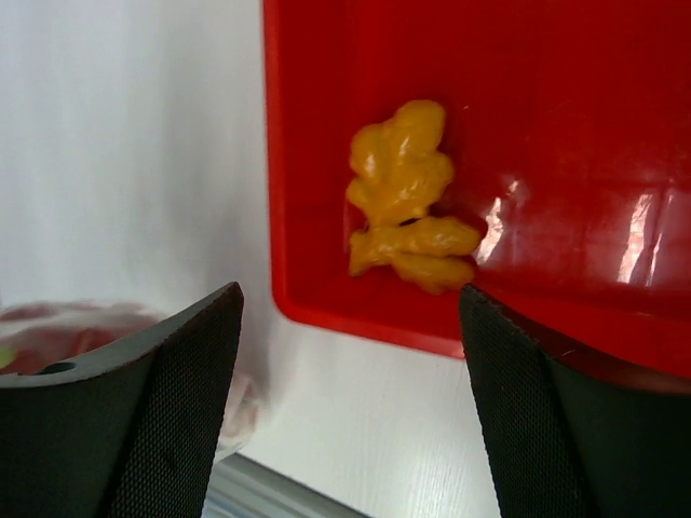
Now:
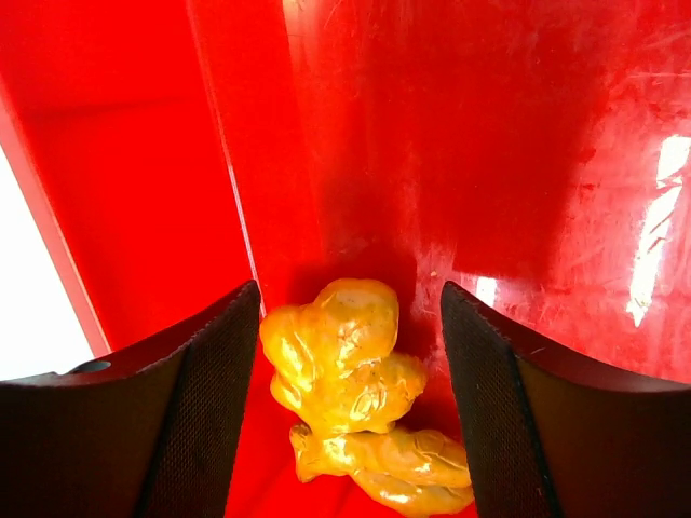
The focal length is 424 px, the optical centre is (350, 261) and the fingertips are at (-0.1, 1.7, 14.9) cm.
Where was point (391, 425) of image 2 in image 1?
[426, 211]
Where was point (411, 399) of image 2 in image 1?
[445, 184]
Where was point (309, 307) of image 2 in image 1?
[387, 125]
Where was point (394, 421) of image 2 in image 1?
[430, 206]
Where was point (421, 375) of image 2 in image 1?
[453, 167]
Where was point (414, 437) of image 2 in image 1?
[438, 222]
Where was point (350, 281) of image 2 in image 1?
[415, 101]
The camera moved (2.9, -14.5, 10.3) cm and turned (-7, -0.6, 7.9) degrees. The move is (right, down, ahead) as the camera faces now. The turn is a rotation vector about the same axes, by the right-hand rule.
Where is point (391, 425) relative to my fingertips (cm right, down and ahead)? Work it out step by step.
In image 1: (426, 211)
Lens distortion: small
With the camera's turn undone = (426, 211) rotated by (7, 0.6, -7.9) degrees = (421, 147)
Shift in y = 147 - 425 = -278 px
Pixels from centre = 147 - 261 = -114 px
Depth = (focal length * move down - pixels from centre * move ahead) / shift = (424 * (-14.5) - (-114) * 10.3) / (-278) = (-6148 - (-1174.2)) / (-278) = -4973.8 / (-278) = 17.9 cm
Right of the camera = (x - centre x) * depth / focal length = (391 - 350) * 17.9 / 424 = 1.7 cm
Down from the camera = (y - centre y) * depth / focal length = (425 - 261) * 17.9 / 424 = 6.9 cm
From the fingertips = (right, down, depth) - fingertips = (1.7, 6.9, 17.9) - (-0.1, 1.7, 14.9) = (1.8, 5.2, 3.0) cm
Between the fingers? no
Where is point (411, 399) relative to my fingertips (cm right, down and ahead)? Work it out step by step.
In image 1: (445, 184)
Lens distortion: small
With the camera's turn undone = (445, 184) rotated by (7, 0.6, -7.9) degrees = (437, 116)
Shift in y = 116 - 399 = -283 px
Pixels from centre = 116 - 261 = -145 px
Depth = (focal length * move down - pixels from centre * move ahead) / shift = (424 * (-14.5) - (-145) * 10.3) / (-283) = (-6148 - (-1493.5)) / (-283) = -4654.5 / (-283) = 16.4 cm
Right of the camera = (x - centre x) * depth / focal length = (411 - 350) * 16.4 / 424 = 2.4 cm
Down from the camera = (y - centre y) * depth / focal length = (399 - 261) * 16.4 / 424 = 5.3 cm
From the fingertips = (right, down, depth) - fingertips = (2.4, 5.3, 16.4) - (-0.1, 1.7, 14.9) = (2.5, 3.6, 1.5) cm
Between the fingers? no
